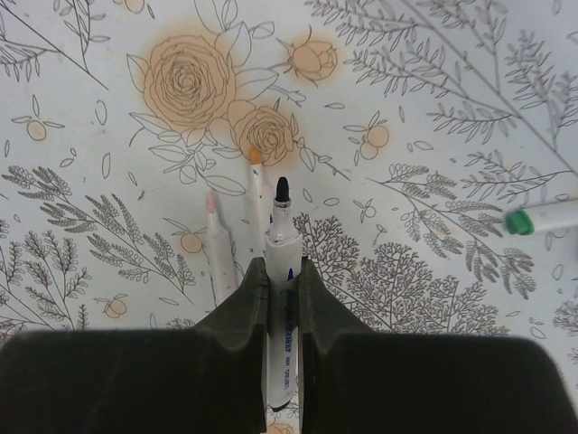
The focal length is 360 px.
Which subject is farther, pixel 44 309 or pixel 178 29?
pixel 44 309

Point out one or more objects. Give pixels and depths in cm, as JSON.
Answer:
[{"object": "green-ended pen", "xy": [542, 218], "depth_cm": 16.6}, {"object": "black-tipped pen", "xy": [282, 240], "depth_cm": 11.9}]

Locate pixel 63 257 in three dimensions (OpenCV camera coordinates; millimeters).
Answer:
(-121, 19, 188)

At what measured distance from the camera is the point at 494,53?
0.151 meters

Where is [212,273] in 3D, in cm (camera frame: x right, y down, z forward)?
(-3.8, 2.6, 17.8)

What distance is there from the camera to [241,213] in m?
0.177

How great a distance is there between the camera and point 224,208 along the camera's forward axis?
0.577 ft

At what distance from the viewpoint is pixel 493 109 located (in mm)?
158

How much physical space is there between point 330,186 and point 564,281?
13.6 centimetres

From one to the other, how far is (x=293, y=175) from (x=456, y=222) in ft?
0.280

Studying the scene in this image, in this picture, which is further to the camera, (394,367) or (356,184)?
(356,184)

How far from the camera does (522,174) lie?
168 millimetres

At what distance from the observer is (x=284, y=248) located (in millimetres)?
119

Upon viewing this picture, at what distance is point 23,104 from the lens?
0.162 m

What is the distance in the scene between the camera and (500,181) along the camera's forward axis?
0.555 feet

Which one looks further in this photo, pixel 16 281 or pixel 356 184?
pixel 16 281

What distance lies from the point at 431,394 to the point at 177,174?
160 millimetres

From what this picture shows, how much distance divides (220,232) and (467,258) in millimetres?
127
